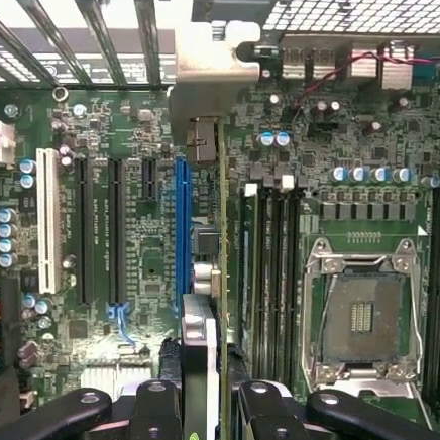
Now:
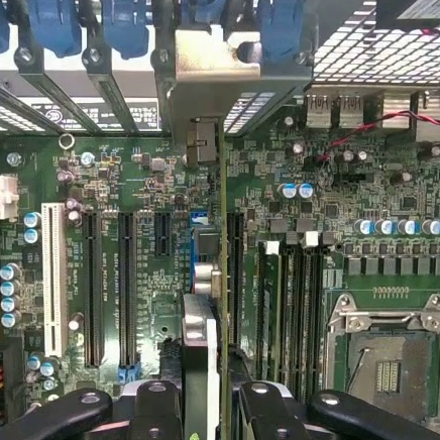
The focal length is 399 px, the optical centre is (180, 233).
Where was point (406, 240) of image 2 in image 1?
[377, 188]
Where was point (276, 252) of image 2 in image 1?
[254, 194]
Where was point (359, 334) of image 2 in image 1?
[334, 276]
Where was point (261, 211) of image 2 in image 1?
[242, 160]
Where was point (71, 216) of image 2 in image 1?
[64, 161]
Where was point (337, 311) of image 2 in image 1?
[314, 254]
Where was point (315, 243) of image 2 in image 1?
[291, 186]
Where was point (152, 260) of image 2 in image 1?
[140, 206]
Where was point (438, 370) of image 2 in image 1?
[408, 311]
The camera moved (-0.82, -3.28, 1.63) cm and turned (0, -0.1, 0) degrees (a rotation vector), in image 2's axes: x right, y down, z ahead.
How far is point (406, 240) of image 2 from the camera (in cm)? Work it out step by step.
Same point in image 1: (377, 188)
Lens distortion: small
Without the rotation = (377, 188) rotated by (0, 0.1, 0) degrees = (378, 188)
Parallax in y = 188 - 240 = -52 px
Pixels from centre = 188 - 233 = -45 px
Depth = (focal length * move down - pixels from centre * move ahead) / parallax = (399 * (-3.28) - (-45) * 1.63) / (-52) = (-1308.72 - (-73.35)) / (-52) = -1235.37 / (-52) = 23.8 cm
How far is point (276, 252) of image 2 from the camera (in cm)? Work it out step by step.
Same point in image 1: (254, 194)
Lens distortion: small
Without the rotation = (254, 194) rotated by (0, 0.1, 0) degrees = (255, 194)
Parallax in y = 194 - 252 = -58 px
Pixels from centre = 194 - 233 = -39 px
Depth = (focal length * move down - pixels from centre * move ahead) / parallax = (399 * (-3.28) - (-39) * 1.63) / (-58) = (-1308.72 - (-63.57)) / (-58) = -1245.15 / (-58) = 21.5 cm
